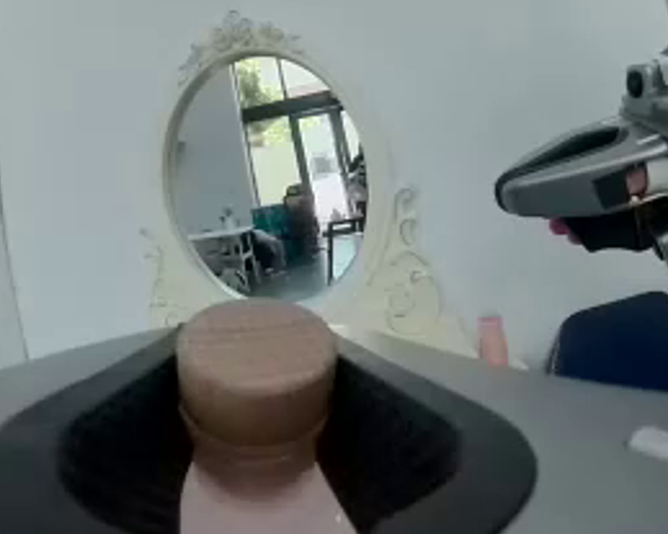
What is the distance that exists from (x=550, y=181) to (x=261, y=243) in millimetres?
676

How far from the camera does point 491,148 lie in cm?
74.8

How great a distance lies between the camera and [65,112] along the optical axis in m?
0.79

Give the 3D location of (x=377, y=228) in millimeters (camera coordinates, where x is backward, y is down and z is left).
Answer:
(-787, -74, -88)

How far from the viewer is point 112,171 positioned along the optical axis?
82.3 centimetres

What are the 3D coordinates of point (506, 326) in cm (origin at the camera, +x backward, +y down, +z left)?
(-83.6, 13.2, -35.8)

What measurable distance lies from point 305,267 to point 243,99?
0.39m

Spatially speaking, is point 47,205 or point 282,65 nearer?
point 282,65

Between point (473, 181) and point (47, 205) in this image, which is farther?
point (47, 205)

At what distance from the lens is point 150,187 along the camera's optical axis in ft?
2.61

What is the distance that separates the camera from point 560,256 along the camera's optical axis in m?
0.79

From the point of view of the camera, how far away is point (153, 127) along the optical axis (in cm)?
78.7

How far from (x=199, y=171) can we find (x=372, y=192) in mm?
382

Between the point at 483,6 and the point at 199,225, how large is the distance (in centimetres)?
77.5

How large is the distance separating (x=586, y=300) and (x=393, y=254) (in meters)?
0.43

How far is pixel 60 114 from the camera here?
0.80 meters

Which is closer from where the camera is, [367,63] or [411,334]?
[367,63]

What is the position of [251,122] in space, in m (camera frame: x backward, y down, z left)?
(-0.780, -0.306, 0.172)

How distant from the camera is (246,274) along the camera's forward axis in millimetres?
862

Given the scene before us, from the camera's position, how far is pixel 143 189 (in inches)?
32.56

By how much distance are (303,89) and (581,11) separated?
2.049 ft
